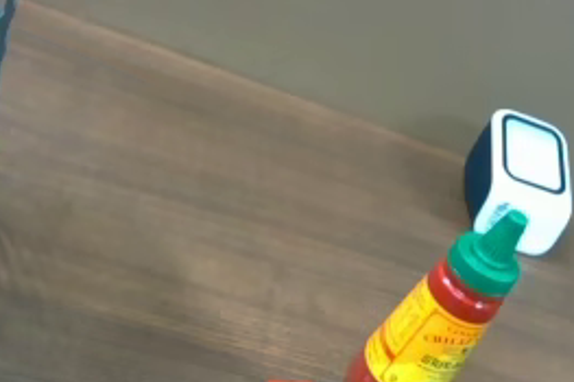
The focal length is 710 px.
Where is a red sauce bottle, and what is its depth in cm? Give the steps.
Pixel: (404, 367)
Edge pixels: (408, 295), (474, 346)
Size in the image = √((474 − 408)² + (346 − 295)²) = 83 px
Actual size ≈ 5.0 cm
Depth = focal length × actual size / size in the image = 710 × 5.0 / 83 = 42.8 cm
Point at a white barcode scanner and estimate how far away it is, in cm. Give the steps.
Pixel: (516, 166)
Edge pixels: (470, 157), (571, 205)
Size in the image = √((571 − 470)² + (205 − 157)²) = 112 px
Actual size ≈ 11.0 cm
Depth = focal length × actual size / size in the image = 710 × 11.0 / 112 = 69.7 cm
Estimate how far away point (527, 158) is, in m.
0.69
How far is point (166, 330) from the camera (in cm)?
48.2
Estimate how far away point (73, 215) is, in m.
0.53
